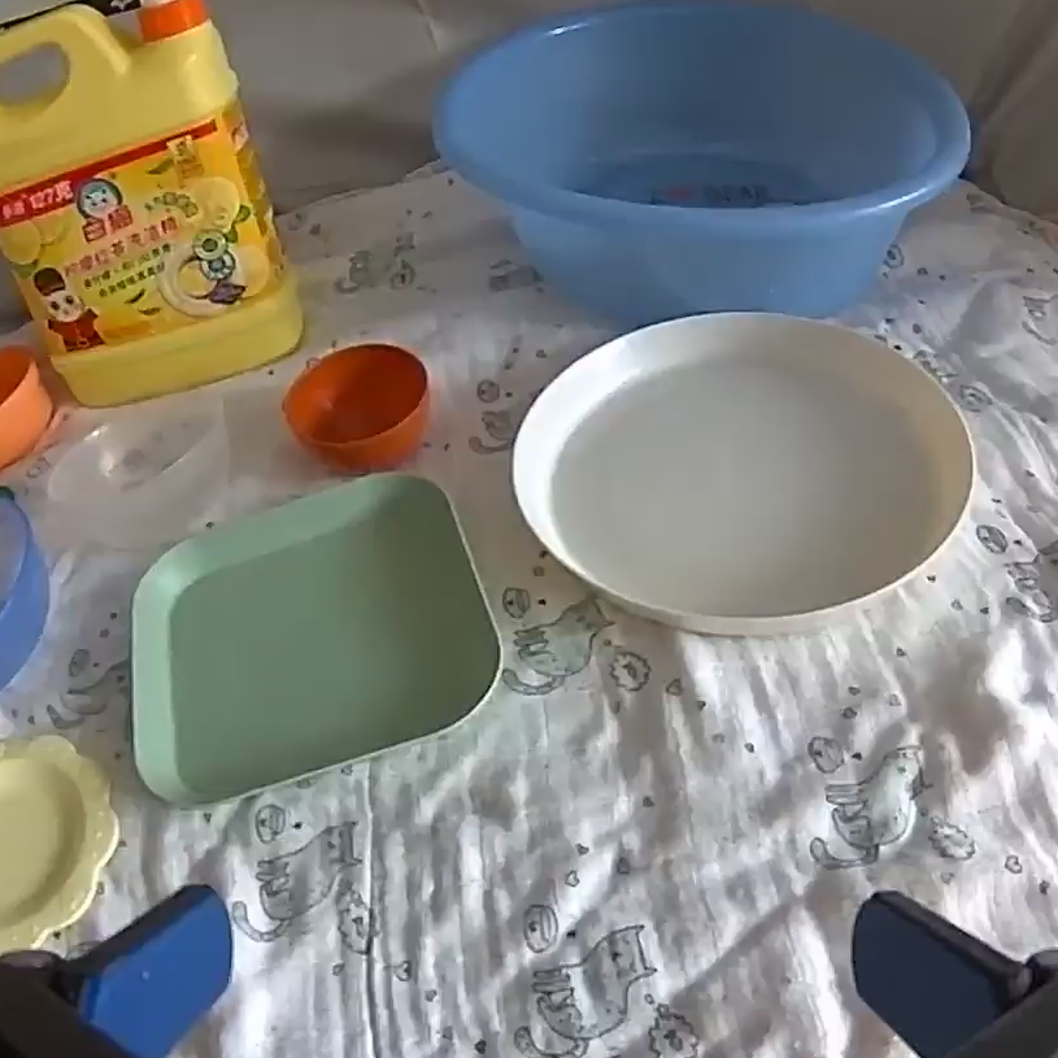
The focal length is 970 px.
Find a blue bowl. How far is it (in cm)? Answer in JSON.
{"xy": [679, 156], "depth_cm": 54.7}
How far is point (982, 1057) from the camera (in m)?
0.068
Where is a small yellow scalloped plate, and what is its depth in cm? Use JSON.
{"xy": [8, 841], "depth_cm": 32.7}
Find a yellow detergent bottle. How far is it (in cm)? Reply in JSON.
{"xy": [116, 186], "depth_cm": 39.9}
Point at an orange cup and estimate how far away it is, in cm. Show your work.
Location: (355, 408)
Edges: (286, 417), (429, 399)
Size in the image = sqrt((429 - 286)^2 + (417 - 399)^2) = 144 px
Physical size: about 6.6 cm
Distance = focal length * physical size / size in the image = 970 * 6.6 / 144 = 44.5 cm
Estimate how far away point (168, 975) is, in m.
0.105
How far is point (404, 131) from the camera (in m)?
0.537
